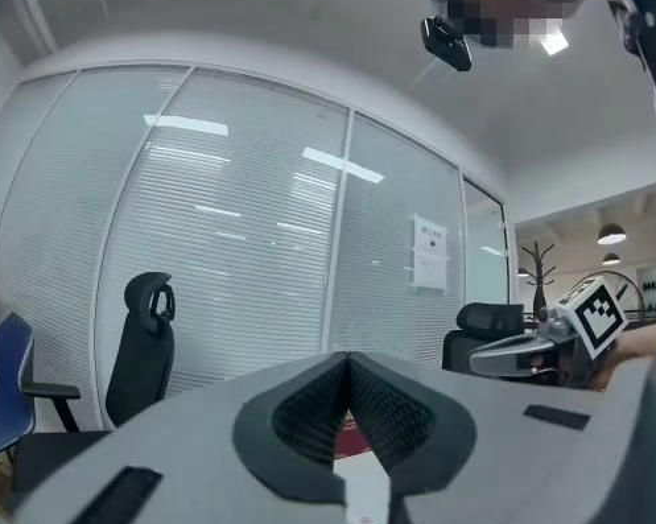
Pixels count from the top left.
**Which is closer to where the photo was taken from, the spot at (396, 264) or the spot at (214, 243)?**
The spot at (214, 243).

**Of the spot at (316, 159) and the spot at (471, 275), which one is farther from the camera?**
The spot at (471, 275).

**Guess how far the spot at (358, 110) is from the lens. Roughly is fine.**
115 centimeters.

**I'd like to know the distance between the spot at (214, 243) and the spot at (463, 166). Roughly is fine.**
205 centimeters.

